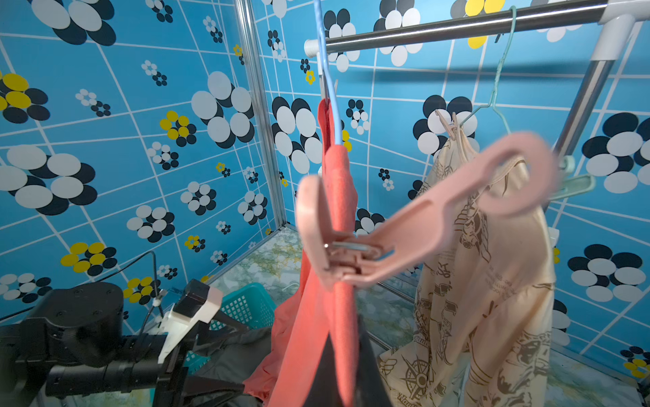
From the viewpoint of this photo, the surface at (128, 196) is twenty-six inches away.
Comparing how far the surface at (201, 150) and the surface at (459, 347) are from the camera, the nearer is the surface at (459, 347).
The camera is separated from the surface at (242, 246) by forty inches.
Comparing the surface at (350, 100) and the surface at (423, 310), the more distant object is the surface at (350, 100).
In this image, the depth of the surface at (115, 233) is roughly twenty-six inches.
